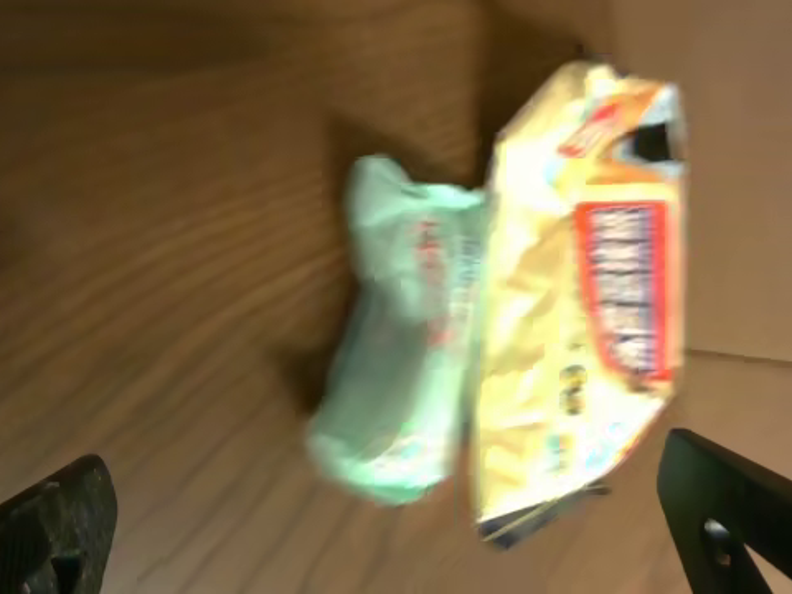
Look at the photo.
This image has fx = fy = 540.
Prompt: sideways offset the teal foil packet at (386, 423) vs gripper
(Unit: cm)
Response: Right: 0.5cm.

